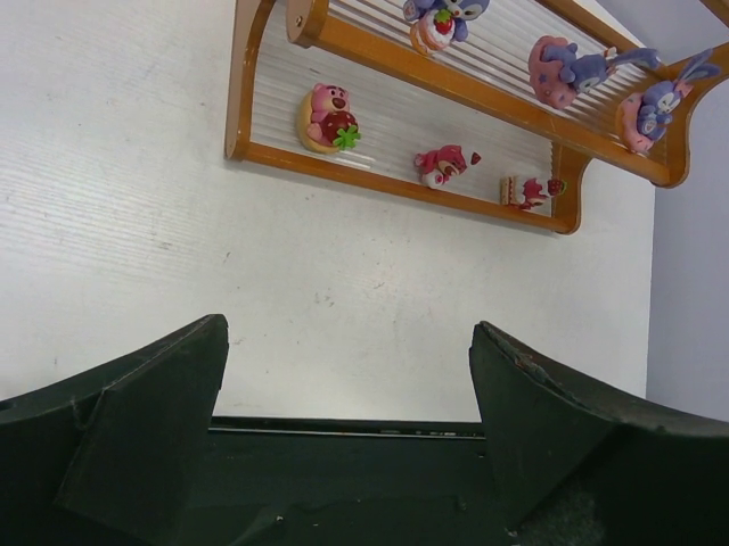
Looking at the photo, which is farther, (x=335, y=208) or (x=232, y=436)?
(x=335, y=208)

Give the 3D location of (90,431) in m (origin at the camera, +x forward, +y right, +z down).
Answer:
(0.075, -0.046, 0.026)

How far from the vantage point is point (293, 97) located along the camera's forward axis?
433 mm

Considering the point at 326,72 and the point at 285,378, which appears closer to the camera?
the point at 285,378

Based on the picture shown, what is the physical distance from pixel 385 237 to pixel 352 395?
0.564 ft

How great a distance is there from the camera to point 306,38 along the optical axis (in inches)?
10.70

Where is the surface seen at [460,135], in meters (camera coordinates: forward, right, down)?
(0.554, 0.122, -0.176)

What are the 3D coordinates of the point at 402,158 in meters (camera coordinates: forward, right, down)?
(0.504, 0.046, -0.134)

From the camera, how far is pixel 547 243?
2.121 feet

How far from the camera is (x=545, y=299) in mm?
639

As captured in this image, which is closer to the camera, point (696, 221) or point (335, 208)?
point (335, 208)

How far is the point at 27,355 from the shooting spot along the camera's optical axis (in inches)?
12.52

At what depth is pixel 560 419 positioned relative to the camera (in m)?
0.081

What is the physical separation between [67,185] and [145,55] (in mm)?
126

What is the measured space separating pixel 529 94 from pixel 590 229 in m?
0.393

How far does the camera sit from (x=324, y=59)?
0.453 meters

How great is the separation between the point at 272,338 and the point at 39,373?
0.180 m

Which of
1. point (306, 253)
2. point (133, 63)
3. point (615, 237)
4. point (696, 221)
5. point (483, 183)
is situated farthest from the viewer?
point (696, 221)

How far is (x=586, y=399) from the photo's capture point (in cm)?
8.2

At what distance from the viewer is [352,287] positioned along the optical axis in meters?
0.467

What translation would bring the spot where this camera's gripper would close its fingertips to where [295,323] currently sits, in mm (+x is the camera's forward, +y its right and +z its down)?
(282, -59, 27)

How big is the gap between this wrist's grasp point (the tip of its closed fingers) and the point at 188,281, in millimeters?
271

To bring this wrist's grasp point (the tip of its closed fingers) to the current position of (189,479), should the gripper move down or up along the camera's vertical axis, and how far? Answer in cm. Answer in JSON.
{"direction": "down", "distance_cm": 3.7}

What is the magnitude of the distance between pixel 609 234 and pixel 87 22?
75.1 cm

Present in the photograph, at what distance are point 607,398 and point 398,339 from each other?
417 mm

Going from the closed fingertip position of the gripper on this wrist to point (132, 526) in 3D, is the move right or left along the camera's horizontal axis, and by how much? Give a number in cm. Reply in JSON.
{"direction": "left", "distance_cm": 4.2}

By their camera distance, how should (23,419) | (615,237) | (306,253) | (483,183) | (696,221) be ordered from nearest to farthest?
(23,419) < (306,253) < (483,183) < (615,237) < (696,221)
